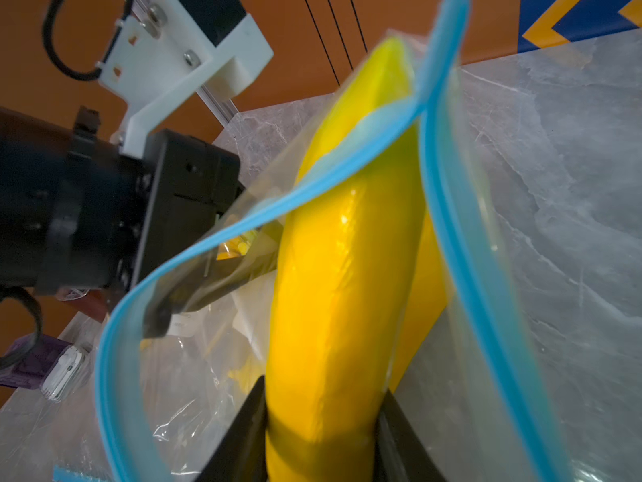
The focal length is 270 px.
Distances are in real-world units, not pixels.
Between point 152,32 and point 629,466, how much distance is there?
29.3 cm

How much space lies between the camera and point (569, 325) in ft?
0.561

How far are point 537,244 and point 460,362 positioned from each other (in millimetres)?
104

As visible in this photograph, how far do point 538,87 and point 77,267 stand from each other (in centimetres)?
40.8

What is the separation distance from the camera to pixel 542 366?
167 mm

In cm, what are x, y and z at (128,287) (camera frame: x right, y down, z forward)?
(-7.8, 1.7, 11.0)

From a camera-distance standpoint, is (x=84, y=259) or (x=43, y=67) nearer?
(x=84, y=259)

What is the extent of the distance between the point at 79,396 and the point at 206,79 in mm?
439

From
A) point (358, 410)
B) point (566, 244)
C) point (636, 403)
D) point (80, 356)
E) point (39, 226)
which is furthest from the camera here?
point (80, 356)

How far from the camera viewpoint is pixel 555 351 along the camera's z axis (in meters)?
0.168

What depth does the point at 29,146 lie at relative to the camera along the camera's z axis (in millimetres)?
90

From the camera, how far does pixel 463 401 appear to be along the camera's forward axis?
175 mm

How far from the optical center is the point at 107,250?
4.11 inches

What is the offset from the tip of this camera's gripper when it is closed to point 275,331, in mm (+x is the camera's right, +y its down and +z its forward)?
(-13, -26, -24)

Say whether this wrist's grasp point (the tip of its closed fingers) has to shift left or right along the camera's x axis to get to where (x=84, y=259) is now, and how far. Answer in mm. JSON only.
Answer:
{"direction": "left", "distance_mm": 90}

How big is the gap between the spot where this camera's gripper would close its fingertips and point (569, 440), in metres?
0.150

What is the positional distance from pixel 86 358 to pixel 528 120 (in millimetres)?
620

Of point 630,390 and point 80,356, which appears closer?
point 630,390

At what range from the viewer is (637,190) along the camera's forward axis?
0.193 m

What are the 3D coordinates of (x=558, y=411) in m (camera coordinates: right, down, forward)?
(0.134, 0.089, 0.154)

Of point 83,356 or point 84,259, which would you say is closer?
point 84,259

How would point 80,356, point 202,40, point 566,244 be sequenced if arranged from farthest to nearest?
1. point 80,356
2. point 566,244
3. point 202,40

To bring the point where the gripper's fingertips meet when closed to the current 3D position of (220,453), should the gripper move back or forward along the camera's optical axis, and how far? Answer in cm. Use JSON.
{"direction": "back", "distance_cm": 3.3}

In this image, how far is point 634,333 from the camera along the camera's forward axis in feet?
0.513

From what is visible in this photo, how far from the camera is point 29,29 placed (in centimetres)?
43.1

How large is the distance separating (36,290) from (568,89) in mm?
424

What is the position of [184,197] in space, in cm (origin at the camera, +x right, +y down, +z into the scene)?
(-5.3, -1.6, 10.5)
